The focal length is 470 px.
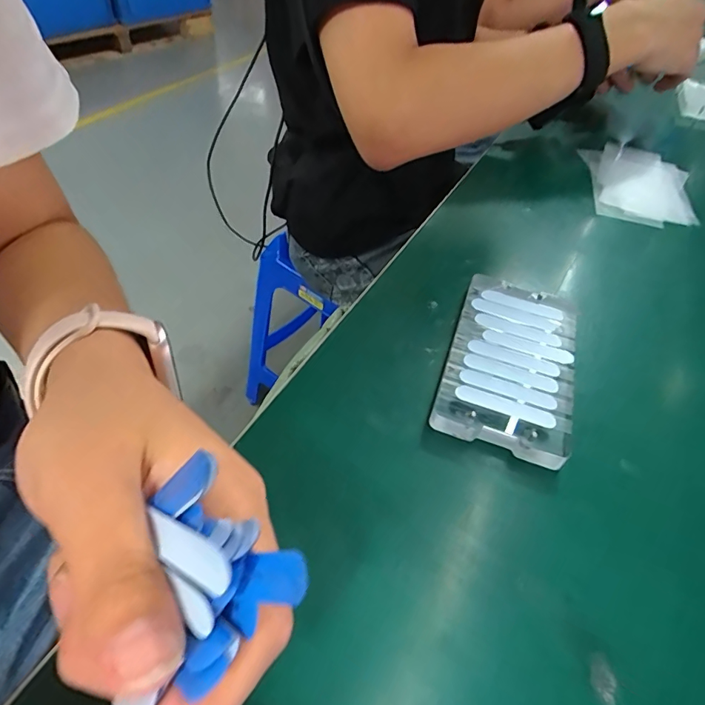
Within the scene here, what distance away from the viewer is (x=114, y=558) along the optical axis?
10.6 centimetres

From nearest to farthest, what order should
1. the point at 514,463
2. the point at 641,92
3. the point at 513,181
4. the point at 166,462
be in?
the point at 166,462
the point at 514,463
the point at 513,181
the point at 641,92

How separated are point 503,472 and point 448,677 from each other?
0.093 metres

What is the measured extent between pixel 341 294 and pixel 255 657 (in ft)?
2.075

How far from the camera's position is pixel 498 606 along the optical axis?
185 mm

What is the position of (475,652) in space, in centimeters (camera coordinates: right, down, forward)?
(4.6, 11.1, 17.4)

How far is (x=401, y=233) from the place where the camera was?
2.108 feet

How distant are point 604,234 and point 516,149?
148 mm

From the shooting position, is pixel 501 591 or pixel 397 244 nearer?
pixel 501 591

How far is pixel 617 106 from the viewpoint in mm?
580

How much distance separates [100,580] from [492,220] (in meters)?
0.367

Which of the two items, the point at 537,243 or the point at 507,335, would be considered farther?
the point at 537,243

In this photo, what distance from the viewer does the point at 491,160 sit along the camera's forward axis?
1.484 feet

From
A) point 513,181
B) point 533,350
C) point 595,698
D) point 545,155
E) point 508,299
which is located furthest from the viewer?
point 545,155

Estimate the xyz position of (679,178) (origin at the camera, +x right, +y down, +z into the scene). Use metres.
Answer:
(0.320, -0.170, 0.461)

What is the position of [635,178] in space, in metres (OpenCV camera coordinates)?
(0.281, -0.173, 0.468)

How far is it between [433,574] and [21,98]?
28.3 centimetres

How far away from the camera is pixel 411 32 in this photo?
1.336 ft

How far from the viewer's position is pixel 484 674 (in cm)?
17.0

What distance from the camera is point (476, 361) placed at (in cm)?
26.1

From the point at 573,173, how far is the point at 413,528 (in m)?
0.409

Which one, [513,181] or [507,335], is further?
[513,181]

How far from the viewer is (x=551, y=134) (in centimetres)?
50.9
